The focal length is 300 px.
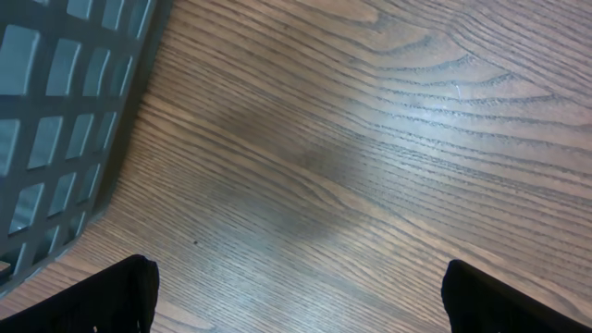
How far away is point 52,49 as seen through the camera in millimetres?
122

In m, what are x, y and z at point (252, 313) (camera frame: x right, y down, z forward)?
(-0.037, 0.125, 0.256)

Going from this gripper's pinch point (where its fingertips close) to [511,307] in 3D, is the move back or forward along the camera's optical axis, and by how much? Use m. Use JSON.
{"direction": "back", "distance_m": 0.028}

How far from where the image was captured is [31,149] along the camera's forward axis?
0.133m

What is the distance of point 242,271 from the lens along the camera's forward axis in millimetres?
250

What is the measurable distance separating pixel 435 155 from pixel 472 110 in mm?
40

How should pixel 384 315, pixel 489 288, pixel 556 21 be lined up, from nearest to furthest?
1. pixel 489 288
2. pixel 556 21
3. pixel 384 315

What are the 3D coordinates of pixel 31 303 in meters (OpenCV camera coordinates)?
(-0.246, 0.127, 0.277)

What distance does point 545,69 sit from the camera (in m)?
0.202

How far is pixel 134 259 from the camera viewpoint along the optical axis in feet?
0.292

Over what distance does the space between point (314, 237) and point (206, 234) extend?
0.089m

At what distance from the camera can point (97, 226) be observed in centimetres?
25.5

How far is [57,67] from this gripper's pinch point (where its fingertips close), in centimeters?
13.2

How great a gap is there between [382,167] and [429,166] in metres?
0.034

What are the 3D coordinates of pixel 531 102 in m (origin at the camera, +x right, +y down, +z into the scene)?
(0.162, -0.045, 0.206)

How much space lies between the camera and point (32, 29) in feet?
0.363

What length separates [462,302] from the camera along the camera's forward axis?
86 millimetres

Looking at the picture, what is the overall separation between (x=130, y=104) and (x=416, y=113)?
0.204 meters

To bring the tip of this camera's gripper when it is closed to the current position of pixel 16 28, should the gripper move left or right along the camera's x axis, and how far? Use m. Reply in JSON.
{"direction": "left", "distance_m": 0.098}

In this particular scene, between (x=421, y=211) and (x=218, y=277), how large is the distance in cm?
17.2

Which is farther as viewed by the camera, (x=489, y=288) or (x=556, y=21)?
(x=556, y=21)

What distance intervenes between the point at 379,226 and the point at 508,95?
129mm

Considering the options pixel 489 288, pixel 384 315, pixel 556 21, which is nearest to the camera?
pixel 489 288

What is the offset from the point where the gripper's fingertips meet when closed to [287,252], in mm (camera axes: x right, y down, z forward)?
(-7, 35, 148)

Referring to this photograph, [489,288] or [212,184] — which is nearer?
[489,288]

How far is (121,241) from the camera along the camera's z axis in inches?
10.09

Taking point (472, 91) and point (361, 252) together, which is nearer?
point (472, 91)
